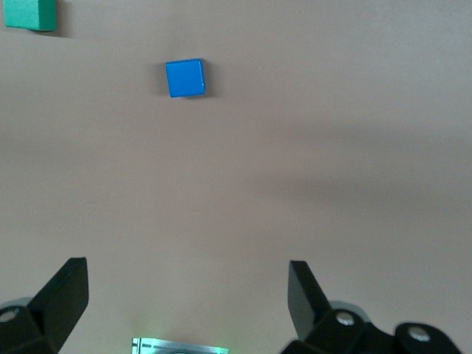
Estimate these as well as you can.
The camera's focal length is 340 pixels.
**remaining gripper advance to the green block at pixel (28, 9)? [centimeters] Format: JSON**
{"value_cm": 31.6}

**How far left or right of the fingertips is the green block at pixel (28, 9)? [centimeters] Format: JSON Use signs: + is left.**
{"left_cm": 23.4}

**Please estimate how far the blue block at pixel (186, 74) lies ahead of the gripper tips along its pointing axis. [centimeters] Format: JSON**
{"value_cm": 33.1}

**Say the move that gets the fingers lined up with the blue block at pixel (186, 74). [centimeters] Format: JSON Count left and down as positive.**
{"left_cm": 2.6, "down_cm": -11.7}

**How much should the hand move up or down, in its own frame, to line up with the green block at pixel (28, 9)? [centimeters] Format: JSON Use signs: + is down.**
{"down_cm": -20.3}

